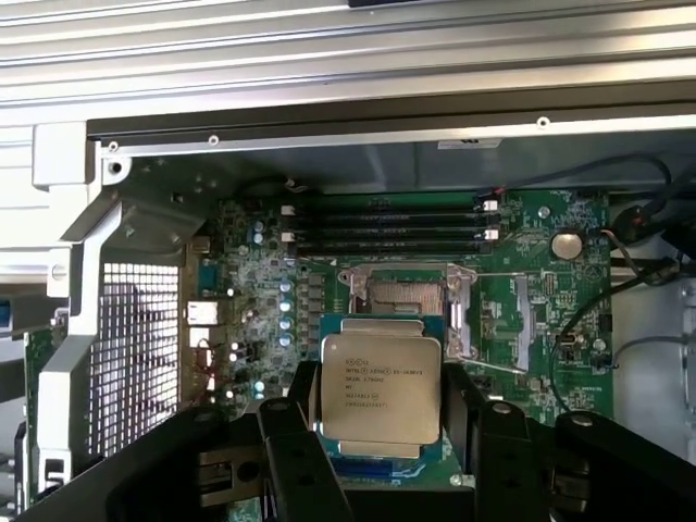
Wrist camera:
The picture puts the point at [506, 204] at a depth of 31.8 cm.
Seen from the camera, the point at [83, 81] lies further off than the point at [554, 26] by about 5.9 cm.
The estimated depth of the point at [357, 255] from the camera is 33.2 cm.
The point at [256, 351] has a depth from the camera of 34.2 cm.
Along the camera's viewing axis, the point at [286, 270] is 34.2 cm out.
The distance between the camera and the point at [269, 83] comes out to 36.9 cm.
